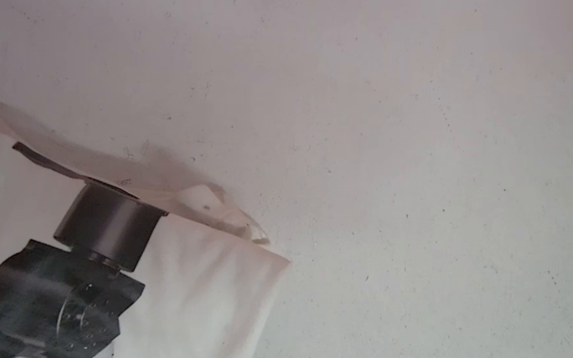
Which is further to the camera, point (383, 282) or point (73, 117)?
point (383, 282)

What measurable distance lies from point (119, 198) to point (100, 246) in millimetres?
23

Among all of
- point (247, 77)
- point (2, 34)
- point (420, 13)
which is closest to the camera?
point (2, 34)

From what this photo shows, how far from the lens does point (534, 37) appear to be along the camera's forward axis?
431 mm

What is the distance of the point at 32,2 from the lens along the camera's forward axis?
270mm

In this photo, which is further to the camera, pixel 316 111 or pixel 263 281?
pixel 316 111

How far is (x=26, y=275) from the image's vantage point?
195 millimetres

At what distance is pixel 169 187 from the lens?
0.272 m

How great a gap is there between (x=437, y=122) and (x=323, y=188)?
0.121 meters

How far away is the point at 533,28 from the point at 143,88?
37.3 cm

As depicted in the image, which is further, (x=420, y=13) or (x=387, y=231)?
(x=420, y=13)

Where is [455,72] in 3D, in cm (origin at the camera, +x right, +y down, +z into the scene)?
(14.6, -8.3, 38.2)

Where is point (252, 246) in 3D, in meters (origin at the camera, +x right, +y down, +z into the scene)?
(-0.017, 0.032, 0.218)

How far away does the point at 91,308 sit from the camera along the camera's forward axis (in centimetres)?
20.3

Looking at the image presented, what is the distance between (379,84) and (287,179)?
0.362 feet

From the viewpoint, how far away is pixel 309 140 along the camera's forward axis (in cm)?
31.5

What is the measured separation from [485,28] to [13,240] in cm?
40.1

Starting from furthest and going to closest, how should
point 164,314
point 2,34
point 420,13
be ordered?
point 420,13 → point 2,34 → point 164,314

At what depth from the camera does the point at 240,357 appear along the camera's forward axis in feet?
0.691

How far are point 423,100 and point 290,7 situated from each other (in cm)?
12.6

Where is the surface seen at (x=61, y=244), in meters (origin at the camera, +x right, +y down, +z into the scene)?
(-0.103, 0.029, 0.202)

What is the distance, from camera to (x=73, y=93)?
26.5 centimetres

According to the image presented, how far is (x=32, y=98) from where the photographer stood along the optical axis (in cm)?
25.6
